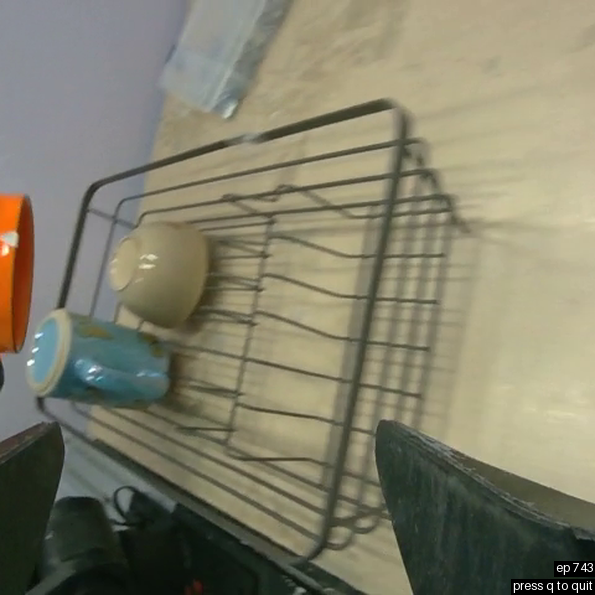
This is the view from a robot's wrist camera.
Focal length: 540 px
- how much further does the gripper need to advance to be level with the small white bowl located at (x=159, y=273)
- around 0.322 metres
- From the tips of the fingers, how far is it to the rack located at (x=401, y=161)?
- around 0.191 metres
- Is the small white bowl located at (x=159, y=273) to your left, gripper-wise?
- yes
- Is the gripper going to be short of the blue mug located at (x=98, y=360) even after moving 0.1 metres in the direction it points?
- yes
